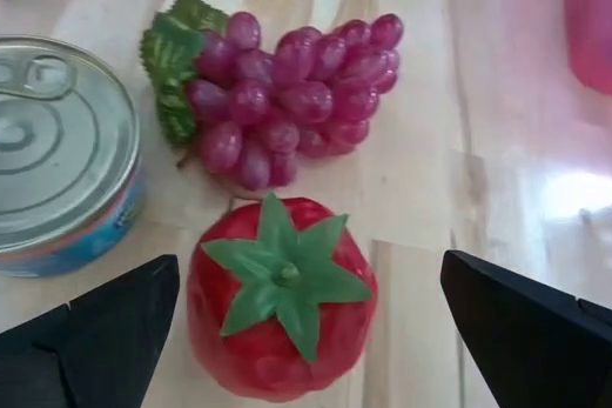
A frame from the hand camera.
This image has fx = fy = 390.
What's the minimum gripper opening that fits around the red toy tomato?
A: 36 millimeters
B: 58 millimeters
B: 58 millimeters
